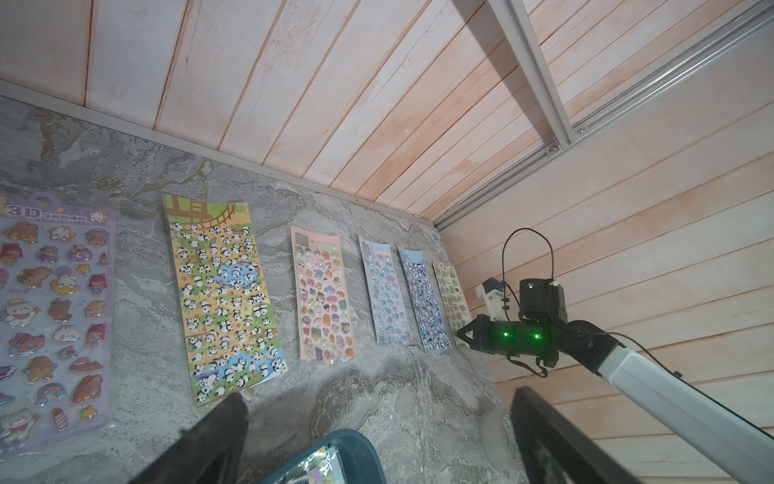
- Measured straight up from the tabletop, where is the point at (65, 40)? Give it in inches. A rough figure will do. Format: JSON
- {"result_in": 2}
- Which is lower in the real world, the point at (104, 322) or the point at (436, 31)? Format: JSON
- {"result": "point at (104, 322)"}
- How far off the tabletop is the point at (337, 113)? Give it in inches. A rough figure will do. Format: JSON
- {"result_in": 5}
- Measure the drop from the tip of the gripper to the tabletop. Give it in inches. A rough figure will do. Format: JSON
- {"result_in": 10}
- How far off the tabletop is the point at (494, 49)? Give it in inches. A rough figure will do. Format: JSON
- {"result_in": 13}
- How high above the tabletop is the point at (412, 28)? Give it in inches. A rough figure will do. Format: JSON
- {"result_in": 10}
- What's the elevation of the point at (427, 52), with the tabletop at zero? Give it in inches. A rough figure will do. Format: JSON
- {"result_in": 10}
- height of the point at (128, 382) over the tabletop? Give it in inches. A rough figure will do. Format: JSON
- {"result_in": 0}
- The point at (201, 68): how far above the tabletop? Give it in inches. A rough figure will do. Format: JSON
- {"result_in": 3}
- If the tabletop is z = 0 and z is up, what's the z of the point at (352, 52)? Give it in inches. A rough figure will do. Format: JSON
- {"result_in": 8}
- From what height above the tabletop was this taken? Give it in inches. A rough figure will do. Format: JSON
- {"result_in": 13}
